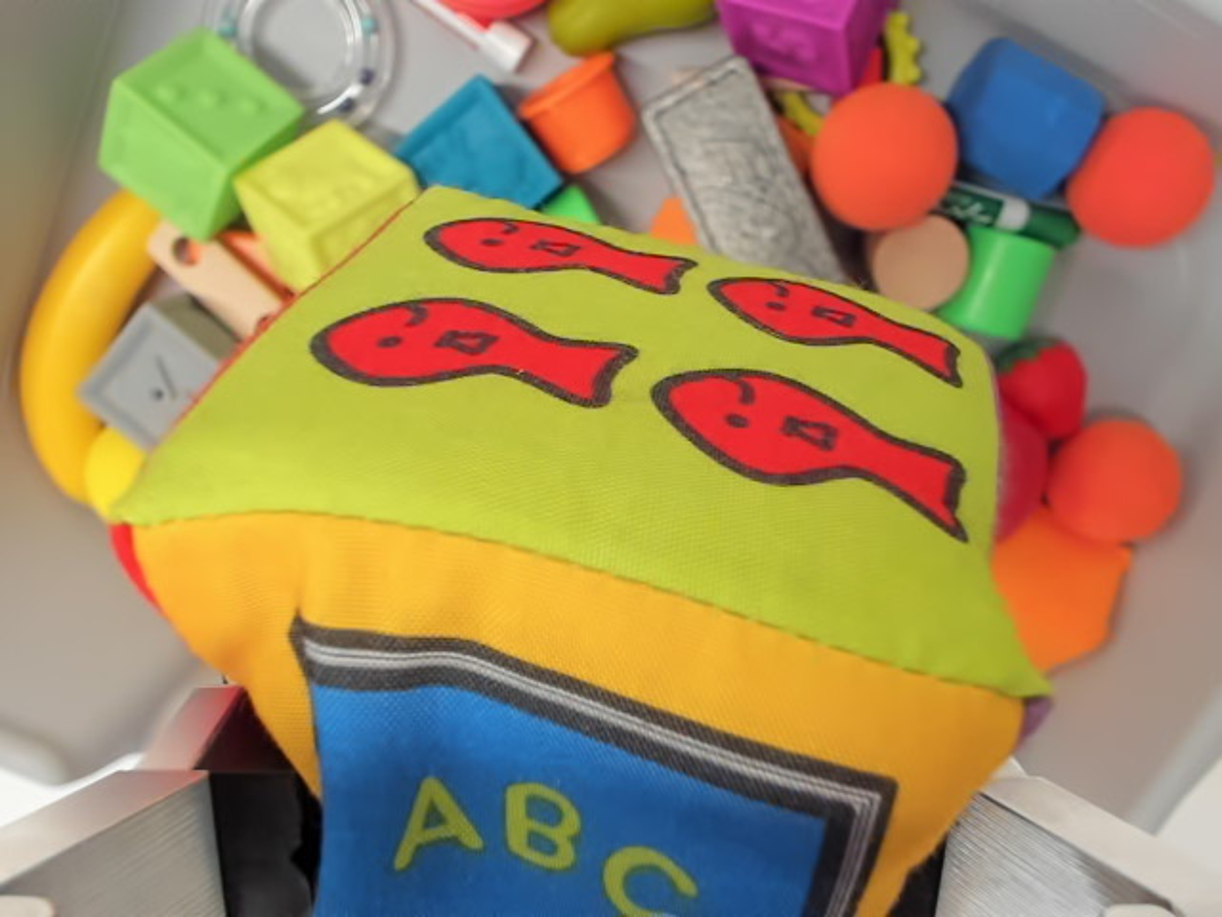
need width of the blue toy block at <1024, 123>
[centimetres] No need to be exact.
6
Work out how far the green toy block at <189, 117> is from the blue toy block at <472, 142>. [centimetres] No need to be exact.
12
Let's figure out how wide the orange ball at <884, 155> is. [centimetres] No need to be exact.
6
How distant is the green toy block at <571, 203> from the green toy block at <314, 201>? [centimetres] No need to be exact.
11
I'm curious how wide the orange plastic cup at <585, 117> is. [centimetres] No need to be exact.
4
